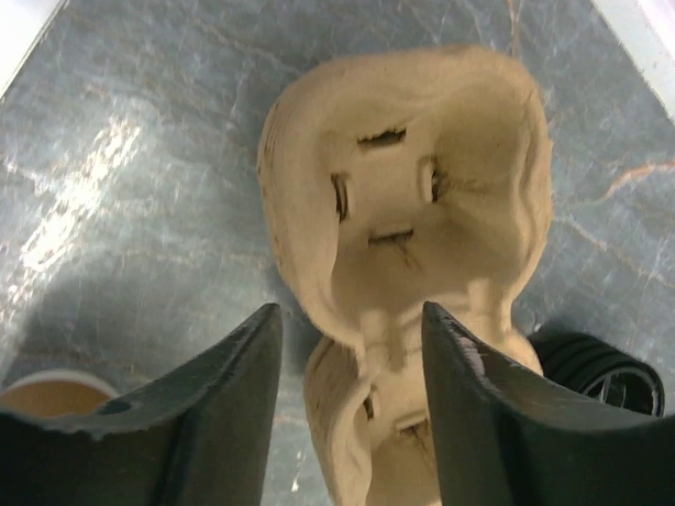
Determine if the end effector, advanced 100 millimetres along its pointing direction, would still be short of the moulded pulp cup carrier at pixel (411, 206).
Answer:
no
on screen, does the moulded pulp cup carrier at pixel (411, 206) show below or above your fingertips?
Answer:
above
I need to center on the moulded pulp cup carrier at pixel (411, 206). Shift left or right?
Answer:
right
